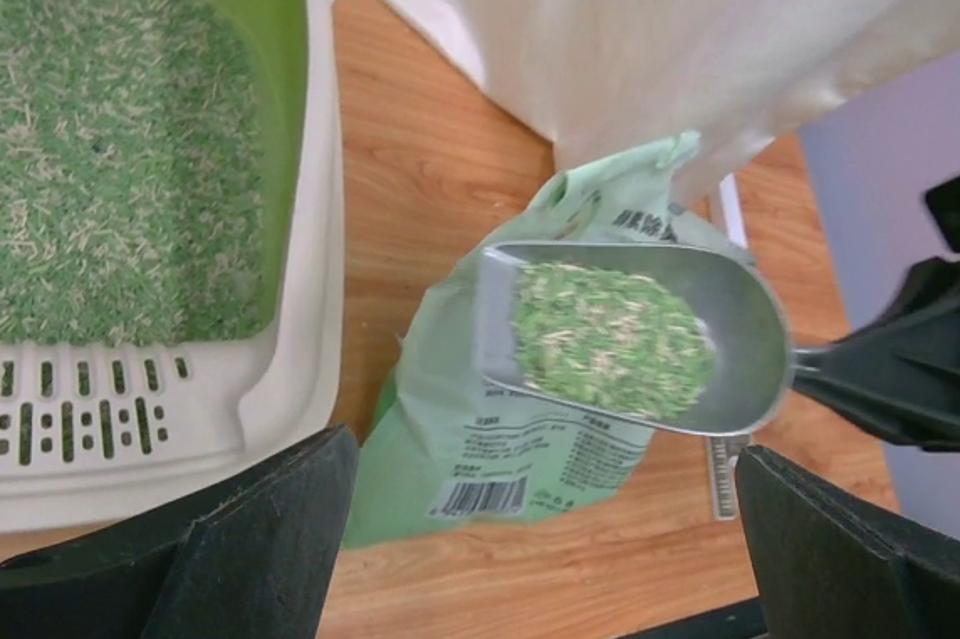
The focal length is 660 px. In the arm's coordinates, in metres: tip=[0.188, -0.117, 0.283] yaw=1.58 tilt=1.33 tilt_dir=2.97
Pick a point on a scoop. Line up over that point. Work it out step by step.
Scoop: pixel (740, 312)
Going straight down, the gripper lands at: (257, 561)
Offset right in the picture ≈ 0.133 m
Offset up in the picture ≈ 0.098 m
Picture right, in the arm's axes = (cos(yaw), sin(yaw)) = (cos(1.58), sin(1.58)) = (-0.009, 1.000)
Picture up, in the arm's axes = (-sin(yaw), cos(yaw)) = (-1.000, -0.009)
Move = offset right * picture right + offset up * picture up = 0.133 * (-0.009, 1.000) + 0.098 * (-1.000, -0.009) = (-0.099, 0.132) m
Goal = tip + move = (0.188, -0.117) + (-0.099, 0.132) = (0.089, 0.015) m
Length of the move = sqrt((-0.099)^2 + 0.132^2) = 0.165 m
Lined up already (within 0.02 m)? 0.165 >= 0.02, so no
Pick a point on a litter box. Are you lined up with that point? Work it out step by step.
Litter box: pixel (121, 430)
Going straight down, the gripper lands at: (257, 561)
Offset right in the picture ≈ -0.082 m
Offset up in the picture ≈ 0.037 m
Picture right, in the arm's axes = (cos(yaw), sin(yaw)) = (cos(1.58), sin(1.58)) = (-0.009, 1.000)
Picture up, in the arm's axes = (-sin(yaw), cos(yaw)) = (-1.000, -0.009)
Move = offset right * picture right + offset up * picture up = -0.082 * (-0.009, 1.000) + 0.037 * (-1.000, -0.009) = (-0.036, -0.082) m
Goal = tip + move = (0.188, -0.117) + (-0.036, -0.082) = (0.152, -0.199) m
Length of the move = sqrt((-0.036)^2 + (-0.082)^2) = 0.090 m
Lined up (within 0.02 m)? 0.090 >= 0.02, so no
